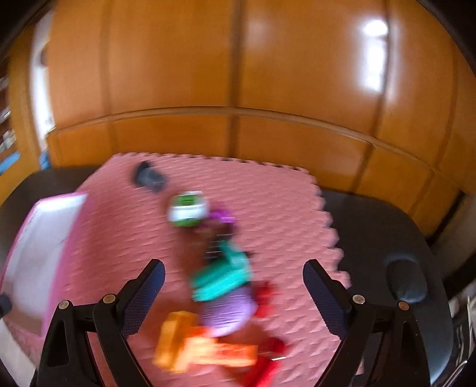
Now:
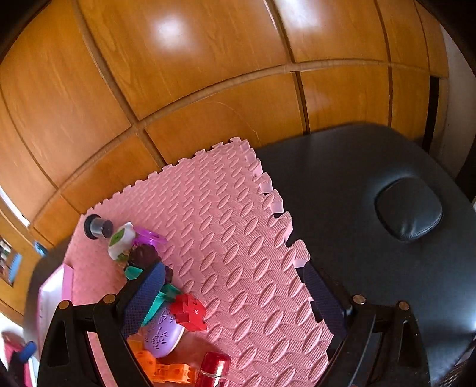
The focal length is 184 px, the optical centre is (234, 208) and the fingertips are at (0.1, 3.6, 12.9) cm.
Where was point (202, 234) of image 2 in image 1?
[270, 236]
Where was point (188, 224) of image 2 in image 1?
[259, 222]
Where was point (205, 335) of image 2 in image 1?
[265, 322]
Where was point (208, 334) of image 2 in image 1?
[269, 322]
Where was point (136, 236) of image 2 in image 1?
[211, 210]
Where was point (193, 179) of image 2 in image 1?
[264, 185]
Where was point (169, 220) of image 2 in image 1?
[237, 209]
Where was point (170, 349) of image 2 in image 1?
[233, 330]
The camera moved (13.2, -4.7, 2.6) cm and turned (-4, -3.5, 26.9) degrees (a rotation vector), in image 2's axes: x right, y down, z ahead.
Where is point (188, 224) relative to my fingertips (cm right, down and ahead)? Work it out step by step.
Same point in image 1: (259, 222)
Lens distortion: small
With the camera's turn undone = (259, 222) rotated by (4, 3.5, -26.9) degrees = (271, 194)
Parallax in x = 271 - 188 = 83 px
Pixels from centre = 271 - 234 = 37 px
Depth = (focal length * move right - pixels from centre * move ahead) / parallax = (184 * 13.2 - 37 * 2.6) / 83 = (2428.8 - 96.2) / 83 = 2332.6 / 83 = 28.1 cm
Right of the camera ~ -7.1 cm
Down from the camera ~ 2.6 cm
Offset = (right, down, depth) - fingertips = (-7.1, 2.6, 28.1) - (0.1, 3.6, 12.9) = (-7.2, -1.0, 15.2) cm
Between the fingers? no
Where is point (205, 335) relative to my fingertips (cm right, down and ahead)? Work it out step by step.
Same point in image 1: (265, 322)
Lens distortion: too large to triangulate
Depth by eye ~ 16.1 cm
Right of the camera ~ -3.1 cm
Down from the camera ~ 13.6 cm
Offset = (right, down, depth) - fingertips = (-3.1, 13.6, 16.1) - (0.1, 3.6, 12.9) = (-3.2, 10.0, 3.2) cm
Between the fingers? no
